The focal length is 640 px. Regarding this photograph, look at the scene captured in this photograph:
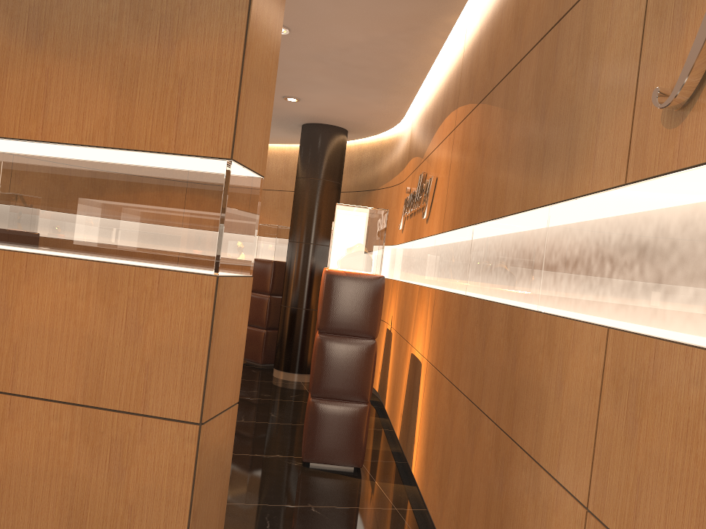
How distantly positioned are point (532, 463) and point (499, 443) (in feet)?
1.33

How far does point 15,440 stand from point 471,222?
8.24 ft

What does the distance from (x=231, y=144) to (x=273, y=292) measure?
6.89 metres

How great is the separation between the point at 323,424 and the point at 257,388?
2.84 metres

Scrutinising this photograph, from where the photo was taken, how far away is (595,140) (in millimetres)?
2065

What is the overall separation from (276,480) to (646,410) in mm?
3357

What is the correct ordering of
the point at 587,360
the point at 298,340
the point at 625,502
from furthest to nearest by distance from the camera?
the point at 298,340
the point at 587,360
the point at 625,502

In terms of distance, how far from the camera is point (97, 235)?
2283 millimetres

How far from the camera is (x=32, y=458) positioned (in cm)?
230

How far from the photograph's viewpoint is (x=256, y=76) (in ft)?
7.74

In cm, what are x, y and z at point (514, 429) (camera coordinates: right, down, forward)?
(63, 64, 252)

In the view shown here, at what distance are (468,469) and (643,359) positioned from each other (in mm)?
1712

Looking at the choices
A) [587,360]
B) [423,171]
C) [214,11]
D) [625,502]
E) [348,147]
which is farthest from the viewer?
[348,147]

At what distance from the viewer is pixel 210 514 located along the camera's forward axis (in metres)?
2.41

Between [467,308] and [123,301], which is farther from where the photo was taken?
[467,308]

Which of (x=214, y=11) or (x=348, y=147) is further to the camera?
(x=348, y=147)

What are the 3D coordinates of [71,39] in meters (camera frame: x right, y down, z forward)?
(-1.01, -0.81, 2.31)

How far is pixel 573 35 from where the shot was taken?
238 centimetres

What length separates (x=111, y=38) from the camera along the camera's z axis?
7.50 feet

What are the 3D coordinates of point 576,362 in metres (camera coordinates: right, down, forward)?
(0.69, 0.31, 2.00)

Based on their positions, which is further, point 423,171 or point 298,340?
point 298,340

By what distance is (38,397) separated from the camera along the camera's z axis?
2.30 metres

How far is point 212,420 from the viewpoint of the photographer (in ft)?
7.60
